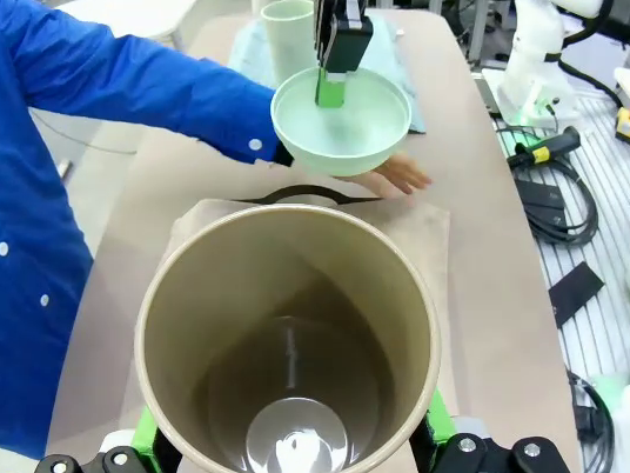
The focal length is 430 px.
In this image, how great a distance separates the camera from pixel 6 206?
0.374 m

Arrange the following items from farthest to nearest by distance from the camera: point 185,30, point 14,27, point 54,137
point 185,30 → point 54,137 → point 14,27

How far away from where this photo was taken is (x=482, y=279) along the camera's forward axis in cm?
48.8

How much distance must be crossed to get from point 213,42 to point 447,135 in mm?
580

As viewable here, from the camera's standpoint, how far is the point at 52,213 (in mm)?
462

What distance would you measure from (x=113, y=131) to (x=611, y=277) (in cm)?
236.3

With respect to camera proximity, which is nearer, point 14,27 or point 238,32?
point 14,27

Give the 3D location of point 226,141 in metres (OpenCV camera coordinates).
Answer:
(-0.099, -0.106, 0.463)

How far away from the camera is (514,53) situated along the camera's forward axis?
0.842 m

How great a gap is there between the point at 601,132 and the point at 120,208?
1.063 metres

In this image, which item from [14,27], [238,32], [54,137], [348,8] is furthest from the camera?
[54,137]

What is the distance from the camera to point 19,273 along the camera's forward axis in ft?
1.289

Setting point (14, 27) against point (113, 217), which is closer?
point (14, 27)

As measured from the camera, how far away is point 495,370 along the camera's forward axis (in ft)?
1.373

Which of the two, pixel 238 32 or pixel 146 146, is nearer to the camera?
pixel 146 146

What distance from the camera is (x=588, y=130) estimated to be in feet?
2.865

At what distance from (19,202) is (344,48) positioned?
1.234 feet

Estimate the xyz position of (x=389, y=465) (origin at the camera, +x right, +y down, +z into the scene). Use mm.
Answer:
(70, 216, 360)

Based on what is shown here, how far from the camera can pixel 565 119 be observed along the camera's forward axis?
85.6cm

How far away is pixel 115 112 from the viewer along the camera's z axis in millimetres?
445

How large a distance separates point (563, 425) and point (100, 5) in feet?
5.697

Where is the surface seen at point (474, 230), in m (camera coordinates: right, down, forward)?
(0.209, -0.010, 0.535)

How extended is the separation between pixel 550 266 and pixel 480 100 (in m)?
0.321
